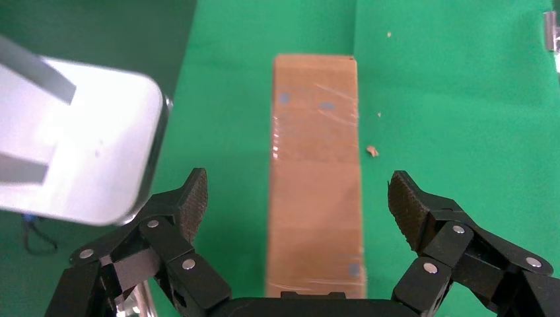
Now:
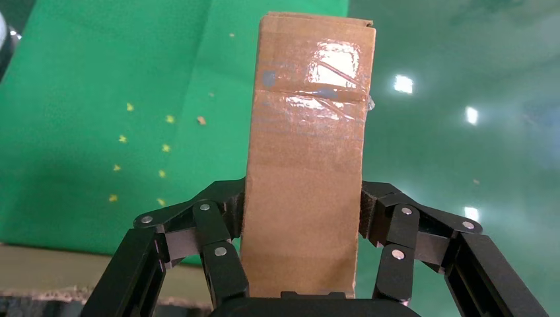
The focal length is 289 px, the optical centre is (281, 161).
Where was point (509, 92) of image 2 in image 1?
out of view
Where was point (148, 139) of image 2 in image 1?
hidden
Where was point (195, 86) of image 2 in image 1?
hidden
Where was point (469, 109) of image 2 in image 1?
out of view
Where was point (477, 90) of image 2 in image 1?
out of view
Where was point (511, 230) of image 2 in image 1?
out of view
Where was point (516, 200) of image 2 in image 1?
out of view
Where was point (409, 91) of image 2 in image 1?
out of view
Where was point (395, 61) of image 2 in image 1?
out of view
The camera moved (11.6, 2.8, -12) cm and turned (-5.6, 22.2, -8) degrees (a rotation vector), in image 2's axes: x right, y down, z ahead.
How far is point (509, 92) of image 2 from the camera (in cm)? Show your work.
Same point in image 1: out of view, so can't triangulate
Estimated depth ≈ 82.8 cm
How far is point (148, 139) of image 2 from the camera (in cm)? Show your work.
Same point in image 1: hidden, so can't triangulate
Estimated depth ≈ 48.7 cm
